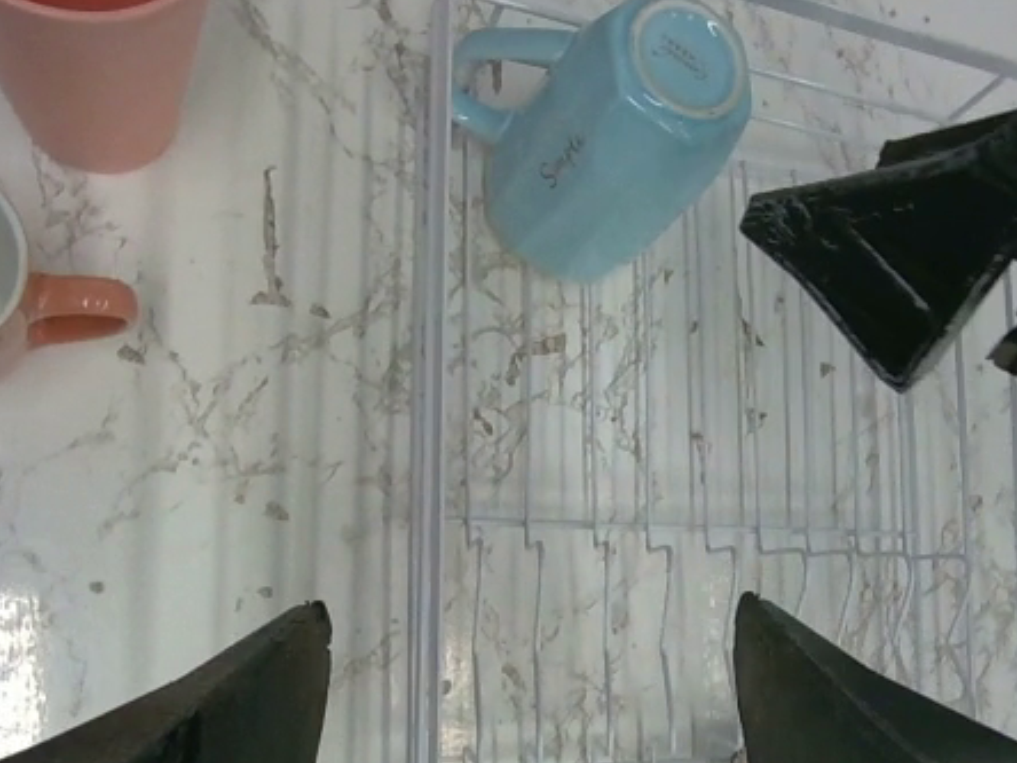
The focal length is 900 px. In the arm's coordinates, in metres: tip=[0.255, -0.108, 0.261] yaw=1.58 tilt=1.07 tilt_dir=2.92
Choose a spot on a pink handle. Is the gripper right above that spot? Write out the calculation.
Pink handle: pixel (74, 310)
Spot straight below the gripper: (310, 638)
Offset right in the image ≈ -0.091 m
Offset up in the image ≈ 0.106 m
Image right, in the arm's axes = (cos(yaw), sin(yaw)) = (cos(1.58), sin(1.58)) = (-0.009, 1.000)
Image up, in the arm's axes = (-sin(yaw), cos(yaw)) = (-1.000, -0.009)
Move = offset right × image right + offset up × image up = -0.091 × (-0.009, 1.000) + 0.106 × (-1.000, -0.009) = (-0.105, -0.092) m
Goal = tip + move = (0.255, -0.108) + (-0.105, -0.092) = (0.150, -0.200) m
Length of the move = √((-0.105)² + (-0.092)²) = 0.140 m
Lined up (within 0.02 m)? 0.140 ≥ 0.02, so no
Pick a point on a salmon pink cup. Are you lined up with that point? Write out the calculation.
Salmon pink cup: pixel (92, 51)
Spot straight below the gripper: (310, 638)
Offset right in the image ≈ -0.086 m
Offset up in the image ≈ 0.170 m
Image right, in the arm's axes = (cos(yaw), sin(yaw)) = (cos(1.58), sin(1.58)) = (-0.009, 1.000)
Image up, in the arm's axes = (-sin(yaw), cos(yaw)) = (-1.000, -0.009)
Move = offset right × image right + offset up × image up = -0.086 × (-0.009, 1.000) + 0.170 × (-1.000, -0.009) = (-0.169, -0.088) m
Goal = tip + move = (0.255, -0.108) + (-0.169, -0.088) = (0.086, -0.196) m
Length of the move = √((-0.169)² + (-0.088)²) = 0.191 m
Lined up (within 0.02 m)? 0.191 ≥ 0.02, so no
